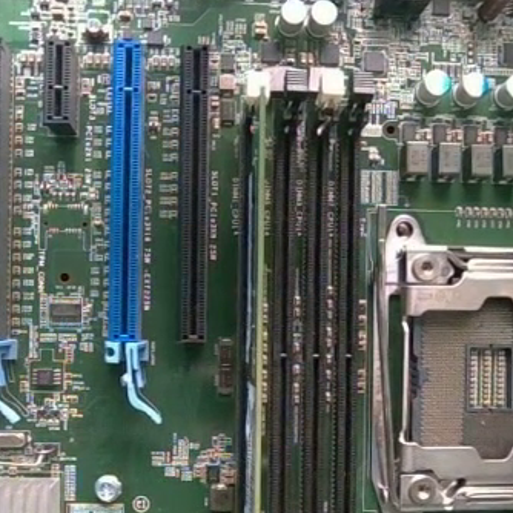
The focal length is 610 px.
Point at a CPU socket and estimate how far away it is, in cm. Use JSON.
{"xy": [487, 361], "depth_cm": 19.7}
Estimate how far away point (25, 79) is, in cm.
19.0
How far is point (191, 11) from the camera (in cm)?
19.4
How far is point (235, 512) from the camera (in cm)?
19.3
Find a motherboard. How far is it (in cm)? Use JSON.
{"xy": [146, 260], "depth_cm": 19.3}
